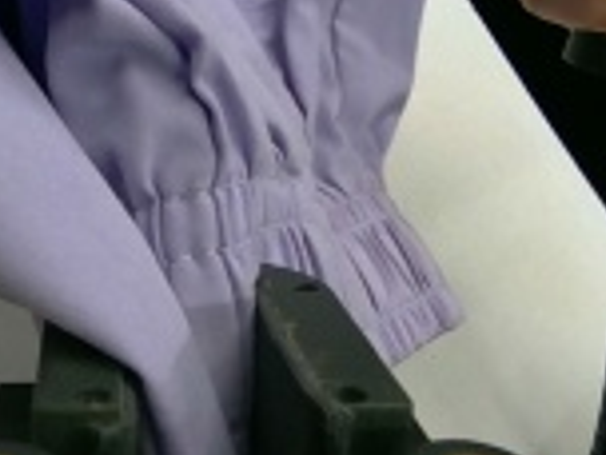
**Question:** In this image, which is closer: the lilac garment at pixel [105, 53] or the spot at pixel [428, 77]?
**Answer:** The lilac garment at pixel [105, 53].

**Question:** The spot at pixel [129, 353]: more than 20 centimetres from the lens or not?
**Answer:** No.

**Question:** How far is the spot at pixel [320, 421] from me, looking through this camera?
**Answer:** ~8.0 centimetres.

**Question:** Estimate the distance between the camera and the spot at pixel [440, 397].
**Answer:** ~39.6 centimetres.

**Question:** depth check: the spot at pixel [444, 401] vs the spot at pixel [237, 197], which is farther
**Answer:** The spot at pixel [444, 401].

